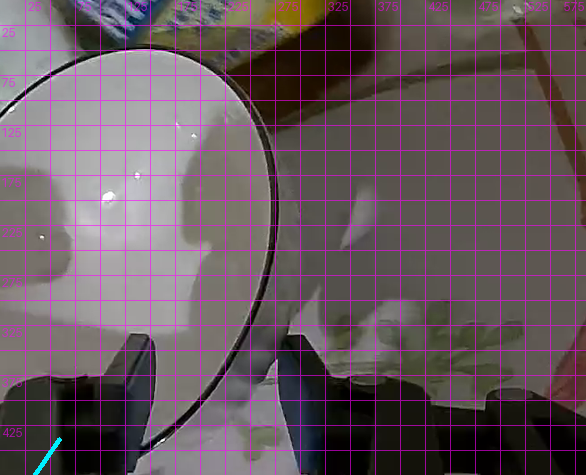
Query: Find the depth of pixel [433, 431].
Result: It's about 0.085m away.
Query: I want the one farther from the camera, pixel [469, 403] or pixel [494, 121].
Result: Pixel [494, 121] is further away.
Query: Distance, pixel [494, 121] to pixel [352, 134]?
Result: Roughly 0.049m in a straight line.
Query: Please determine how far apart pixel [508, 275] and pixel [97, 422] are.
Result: 0.120m or so.
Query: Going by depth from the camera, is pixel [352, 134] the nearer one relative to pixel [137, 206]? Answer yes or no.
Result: no
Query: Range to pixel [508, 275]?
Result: I'd estimate 0.175m.
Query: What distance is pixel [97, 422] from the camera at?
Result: Its depth is about 0.095m.
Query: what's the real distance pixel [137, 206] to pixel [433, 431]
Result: It comes to 0.126m.
